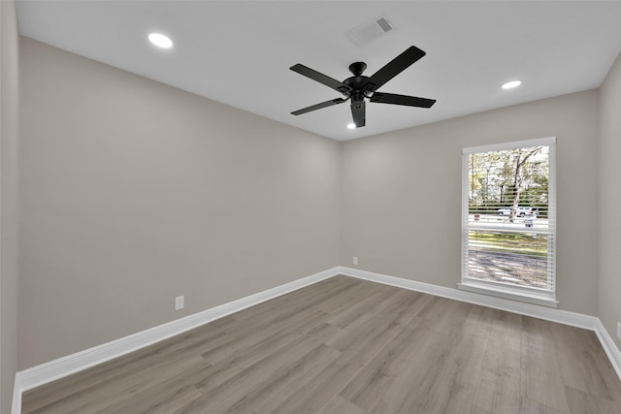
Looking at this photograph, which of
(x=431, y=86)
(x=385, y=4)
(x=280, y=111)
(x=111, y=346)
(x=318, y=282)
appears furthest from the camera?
(x=318, y=282)

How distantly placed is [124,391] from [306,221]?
9.57 ft

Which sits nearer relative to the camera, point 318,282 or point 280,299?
point 280,299

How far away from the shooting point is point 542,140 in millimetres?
2938

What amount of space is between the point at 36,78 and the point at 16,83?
16.0 inches

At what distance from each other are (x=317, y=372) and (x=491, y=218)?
2.88 meters

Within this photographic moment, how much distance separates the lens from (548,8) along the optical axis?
1.59m

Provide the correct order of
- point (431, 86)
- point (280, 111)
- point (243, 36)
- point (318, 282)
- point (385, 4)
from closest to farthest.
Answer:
1. point (385, 4)
2. point (243, 36)
3. point (431, 86)
4. point (280, 111)
5. point (318, 282)

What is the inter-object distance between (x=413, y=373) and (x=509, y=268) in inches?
83.6

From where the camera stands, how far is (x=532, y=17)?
5.50ft

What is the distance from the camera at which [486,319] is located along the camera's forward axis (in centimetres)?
298

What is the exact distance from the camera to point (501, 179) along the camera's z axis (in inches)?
127

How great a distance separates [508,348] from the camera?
7.85 ft

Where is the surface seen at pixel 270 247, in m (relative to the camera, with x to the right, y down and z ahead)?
(-0.58, 0.59, 3.64)

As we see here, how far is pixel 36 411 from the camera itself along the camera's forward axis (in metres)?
1.66

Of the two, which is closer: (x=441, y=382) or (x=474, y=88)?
(x=441, y=382)

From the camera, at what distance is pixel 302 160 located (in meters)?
4.14

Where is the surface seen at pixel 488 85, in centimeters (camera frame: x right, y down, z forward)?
(184, -126, 262)

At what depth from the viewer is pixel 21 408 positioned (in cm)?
168

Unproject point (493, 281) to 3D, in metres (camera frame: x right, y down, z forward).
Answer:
(2.37, 0.97, 3.27)

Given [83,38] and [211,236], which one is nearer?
[83,38]

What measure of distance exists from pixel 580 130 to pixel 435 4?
2.52 meters

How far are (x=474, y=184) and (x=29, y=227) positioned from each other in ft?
15.1
